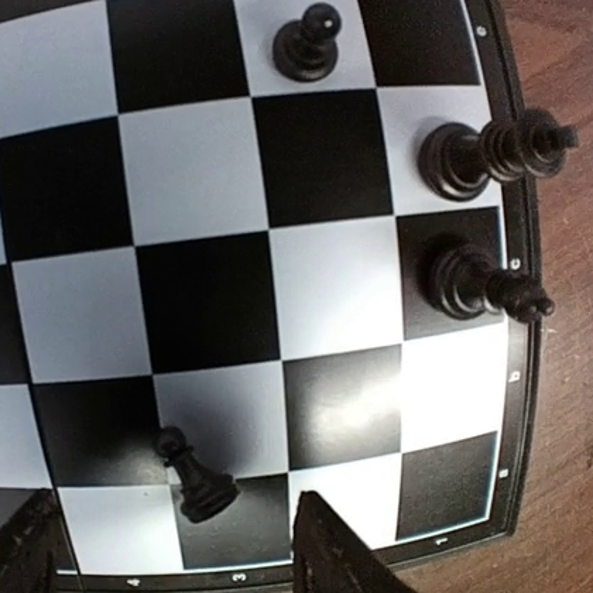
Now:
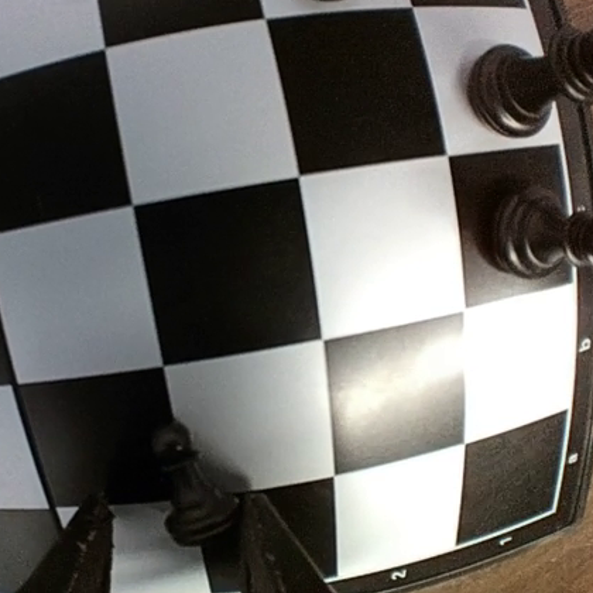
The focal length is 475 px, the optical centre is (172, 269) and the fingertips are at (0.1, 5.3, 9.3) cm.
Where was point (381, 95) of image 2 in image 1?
[342, 164]
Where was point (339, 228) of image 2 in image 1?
[300, 272]
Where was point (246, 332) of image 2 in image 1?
[220, 351]
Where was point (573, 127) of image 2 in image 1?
[514, 192]
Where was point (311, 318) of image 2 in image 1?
[273, 342]
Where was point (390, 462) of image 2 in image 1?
[336, 464]
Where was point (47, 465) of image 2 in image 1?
[53, 452]
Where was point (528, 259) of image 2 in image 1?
[456, 304]
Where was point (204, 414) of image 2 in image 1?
[183, 415]
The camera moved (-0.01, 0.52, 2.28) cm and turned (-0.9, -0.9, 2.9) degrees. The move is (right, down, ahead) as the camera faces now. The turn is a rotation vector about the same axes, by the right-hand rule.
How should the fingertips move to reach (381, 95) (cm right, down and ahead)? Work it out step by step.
Match in image 1: (342, 164)
Lens distortion: too large to triangulate
Depth ≈ 8.2 cm
Right of the camera ≈ 4.1 cm
Down from the camera ≈ -3.4 cm
Offset = (right, down, depth) − fingertips = (4.1, -3.4, 8.2) − (0.1, 5.3, 9.3) = (4.0, -8.7, -1.1) cm
Between the fingers? no
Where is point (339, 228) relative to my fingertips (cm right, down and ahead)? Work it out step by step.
Match in image 1: (300, 272)
Lens distortion: too large to triangulate
Depth ≈ 8.6 cm
Right of the camera = (x − centre x) × depth / focal length = (339 − 172) × 8.6 / 475 = 3.0 cm
Down from the camera = (y − centre y) × depth / focal length = (228 − 269) × 8.6 / 475 = -0.7 cm
Offset = (right, down, depth) − fingertips = (3.0, -0.7, 8.6) − (0.1, 5.3, 9.3) = (2.9, -6.0, -0.7) cm
Between the fingers? no
